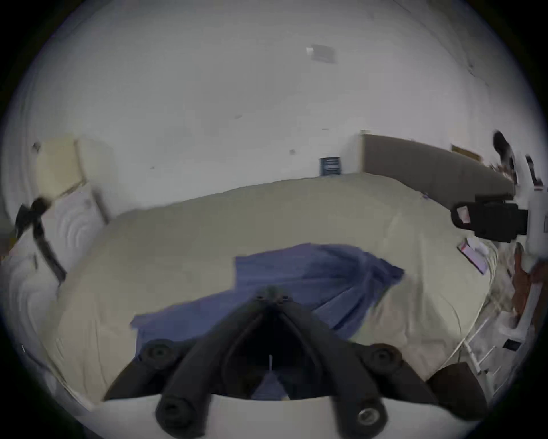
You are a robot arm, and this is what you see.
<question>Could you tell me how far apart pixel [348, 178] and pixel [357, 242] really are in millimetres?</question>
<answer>about 651 mm</answer>
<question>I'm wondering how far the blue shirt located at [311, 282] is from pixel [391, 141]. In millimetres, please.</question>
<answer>about 973 mm</answer>
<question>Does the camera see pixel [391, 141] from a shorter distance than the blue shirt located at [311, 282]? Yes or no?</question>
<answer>no</answer>
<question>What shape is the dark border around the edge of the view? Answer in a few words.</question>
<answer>Rounded, like a circle</answer>
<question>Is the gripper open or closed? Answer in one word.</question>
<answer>Closed</answer>
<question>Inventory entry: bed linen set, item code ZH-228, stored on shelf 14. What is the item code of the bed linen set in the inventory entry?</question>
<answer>The item code of the bed linen set is ZH-228.</answer>
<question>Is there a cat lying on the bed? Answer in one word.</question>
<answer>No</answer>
